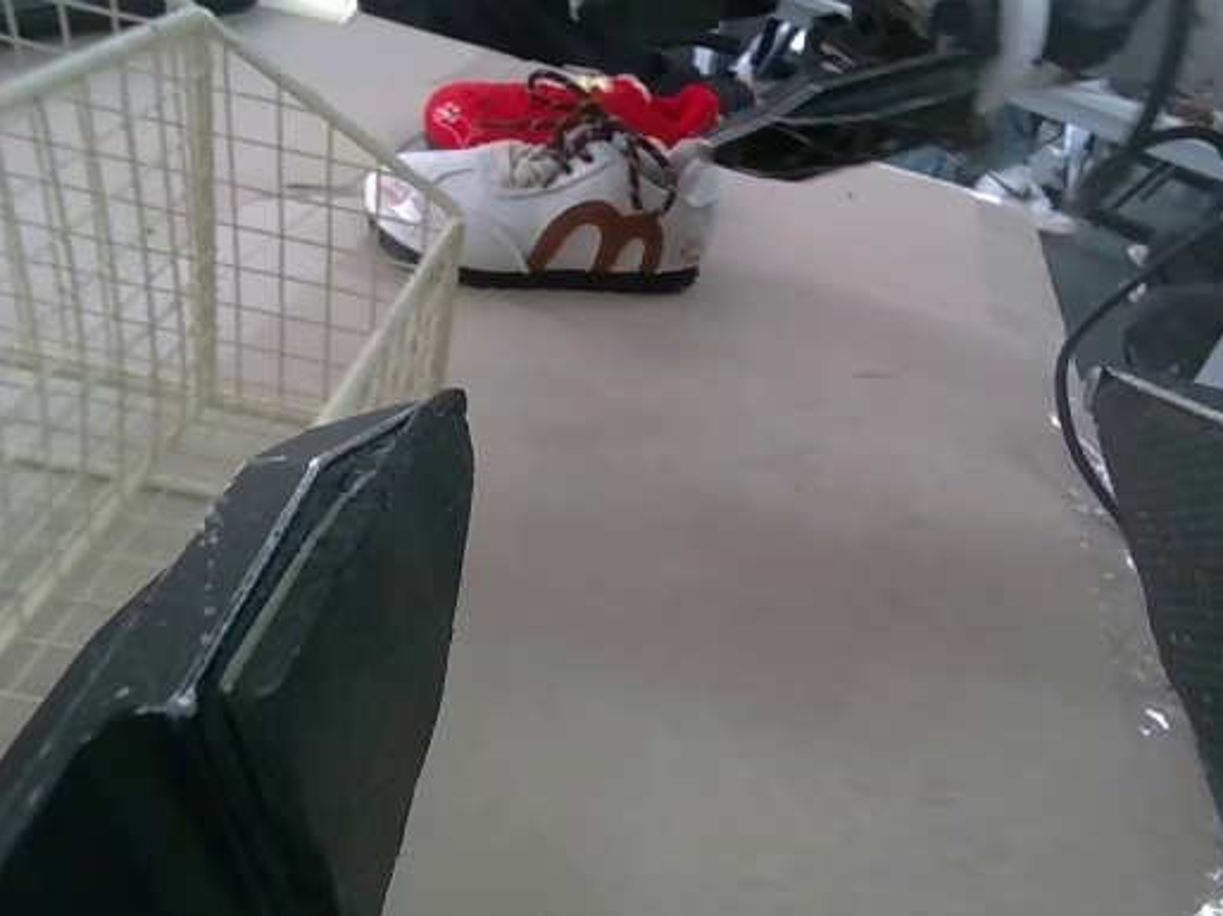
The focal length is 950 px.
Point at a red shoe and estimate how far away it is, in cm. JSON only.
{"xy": [472, 115], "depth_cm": 48.5}
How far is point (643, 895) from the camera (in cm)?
20.4
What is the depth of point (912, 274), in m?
0.518
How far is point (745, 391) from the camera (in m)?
0.386
